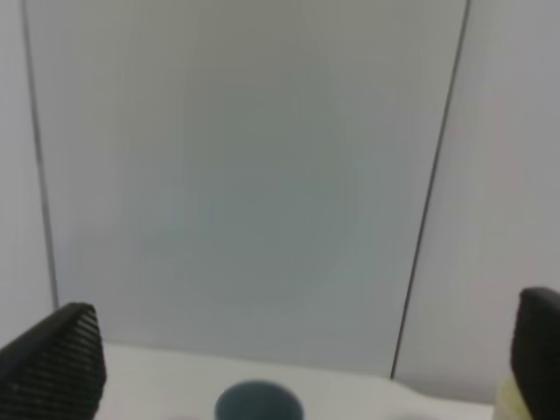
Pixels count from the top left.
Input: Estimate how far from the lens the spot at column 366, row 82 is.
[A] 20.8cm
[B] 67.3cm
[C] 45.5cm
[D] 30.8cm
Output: [C] 45.5cm
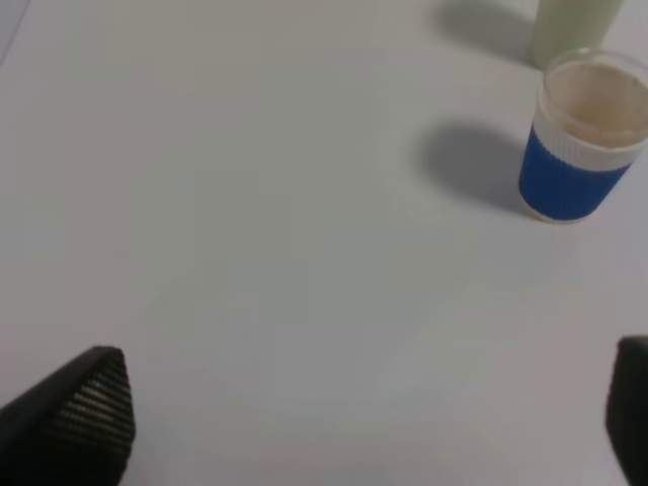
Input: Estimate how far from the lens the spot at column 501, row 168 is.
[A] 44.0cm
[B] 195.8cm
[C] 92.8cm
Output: [A] 44.0cm
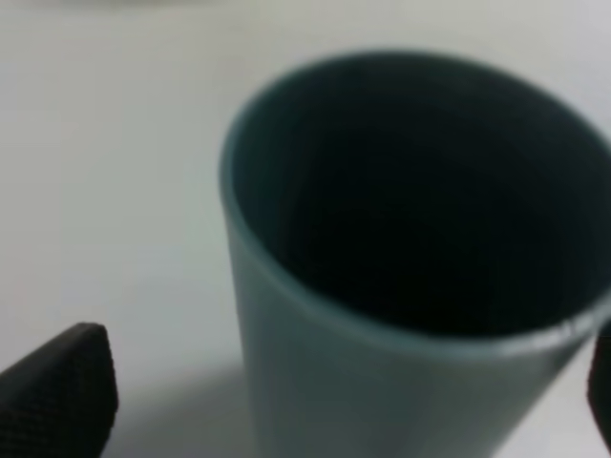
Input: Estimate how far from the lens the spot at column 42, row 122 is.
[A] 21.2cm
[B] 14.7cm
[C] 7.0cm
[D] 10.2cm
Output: [A] 21.2cm
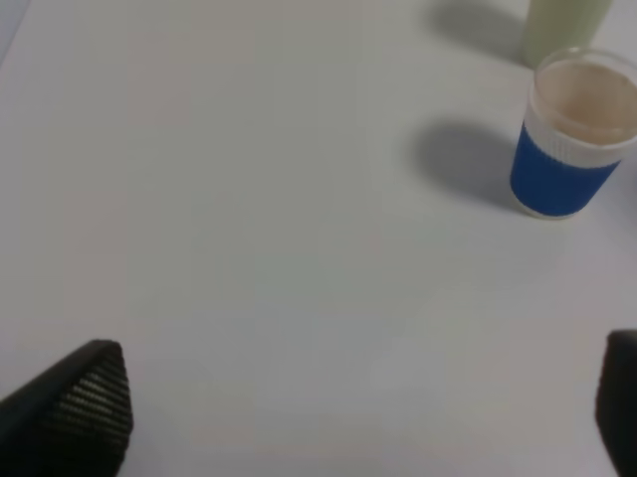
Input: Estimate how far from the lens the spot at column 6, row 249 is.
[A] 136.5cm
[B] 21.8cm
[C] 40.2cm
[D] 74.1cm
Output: [C] 40.2cm
